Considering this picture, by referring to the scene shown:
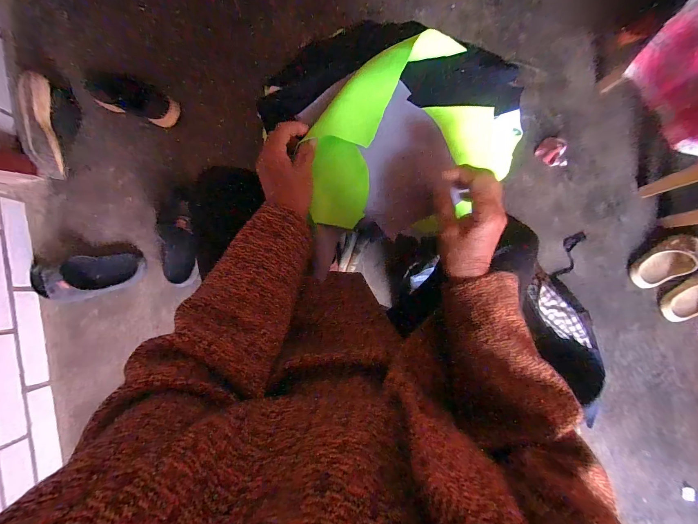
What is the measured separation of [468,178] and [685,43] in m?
0.855

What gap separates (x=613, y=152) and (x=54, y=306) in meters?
1.628

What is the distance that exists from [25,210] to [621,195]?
1645 millimetres

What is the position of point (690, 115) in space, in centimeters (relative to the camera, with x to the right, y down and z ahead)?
(78.7, -33.9, 69.2)

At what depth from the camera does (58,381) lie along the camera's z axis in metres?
0.771

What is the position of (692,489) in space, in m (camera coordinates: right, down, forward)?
(0.895, 0.592, 0.783)

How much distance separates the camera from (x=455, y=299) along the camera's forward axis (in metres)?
0.324

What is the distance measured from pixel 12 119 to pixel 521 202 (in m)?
1.472

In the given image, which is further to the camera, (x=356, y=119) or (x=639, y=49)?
(x=639, y=49)

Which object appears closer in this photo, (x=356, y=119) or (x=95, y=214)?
(x=356, y=119)

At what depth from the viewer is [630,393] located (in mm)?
822

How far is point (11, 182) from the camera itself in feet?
2.570

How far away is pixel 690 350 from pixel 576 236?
427 mm

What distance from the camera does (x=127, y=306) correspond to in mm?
798

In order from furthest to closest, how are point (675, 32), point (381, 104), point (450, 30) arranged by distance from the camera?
point (450, 30) > point (675, 32) > point (381, 104)

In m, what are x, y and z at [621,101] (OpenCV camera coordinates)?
(0.762, -0.448, 0.837)

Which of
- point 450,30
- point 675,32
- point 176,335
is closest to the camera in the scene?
point 176,335

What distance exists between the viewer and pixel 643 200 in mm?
840

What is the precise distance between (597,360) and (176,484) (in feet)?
2.566

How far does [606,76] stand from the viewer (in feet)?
2.813

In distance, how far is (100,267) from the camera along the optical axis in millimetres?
787

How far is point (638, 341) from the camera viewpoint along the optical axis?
2.736 feet

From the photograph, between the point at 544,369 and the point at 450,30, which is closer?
the point at 544,369
